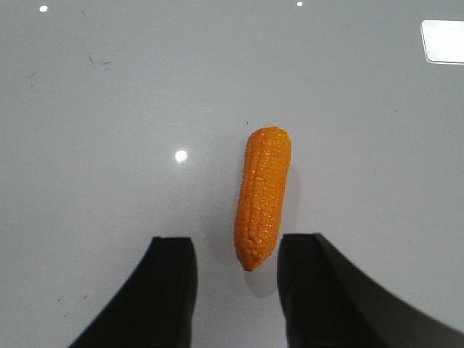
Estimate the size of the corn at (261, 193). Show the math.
Actual size ≈ 13.4 cm
Endpoints: (250, 270), (272, 127)
Size in pixels = sqrt((272 - 250)^2 + (270 - 127)^2) = 145 px
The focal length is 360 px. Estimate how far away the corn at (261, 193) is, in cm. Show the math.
Distance from the camera = focal length * actual size / size in pixels = 360 * 13.4 / 145 = 33.3 cm
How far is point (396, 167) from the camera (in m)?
0.361
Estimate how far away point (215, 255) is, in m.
0.327
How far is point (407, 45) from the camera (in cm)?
43.9
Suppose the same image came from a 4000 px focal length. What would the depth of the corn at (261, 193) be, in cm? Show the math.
Distance from the camera = focal length * actual size / size in pixels = 4000 * 13.4 / 145 = 369.7 cm
